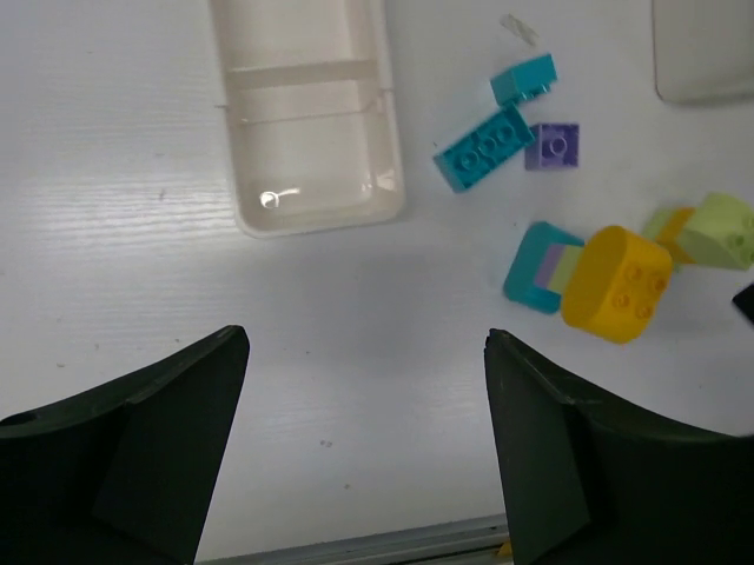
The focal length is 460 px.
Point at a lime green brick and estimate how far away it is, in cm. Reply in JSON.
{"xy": [715, 236], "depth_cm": 30.3}
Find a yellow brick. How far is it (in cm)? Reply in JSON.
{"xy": [616, 287], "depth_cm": 24.8}
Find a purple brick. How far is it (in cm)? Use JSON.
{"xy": [554, 150], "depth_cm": 33.4}
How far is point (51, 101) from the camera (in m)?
0.283
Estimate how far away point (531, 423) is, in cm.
9.8
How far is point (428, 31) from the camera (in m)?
0.321
